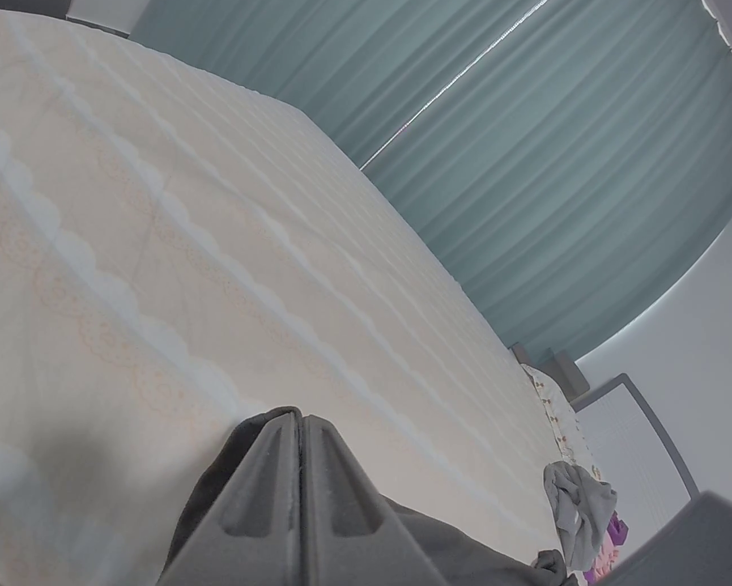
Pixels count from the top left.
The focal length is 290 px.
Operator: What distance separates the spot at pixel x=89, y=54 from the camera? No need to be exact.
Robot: 16 cm
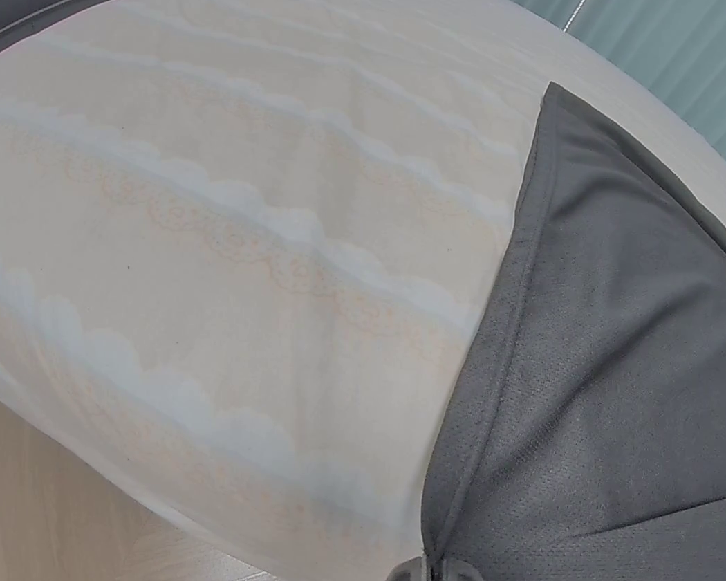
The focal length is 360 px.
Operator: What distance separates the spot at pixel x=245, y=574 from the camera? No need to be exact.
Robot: 38 cm
